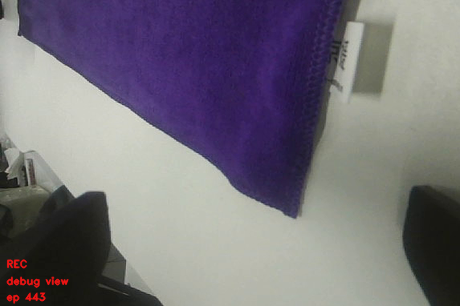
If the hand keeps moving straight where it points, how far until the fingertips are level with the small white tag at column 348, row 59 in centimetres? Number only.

2.8

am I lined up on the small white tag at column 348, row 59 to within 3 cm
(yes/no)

No

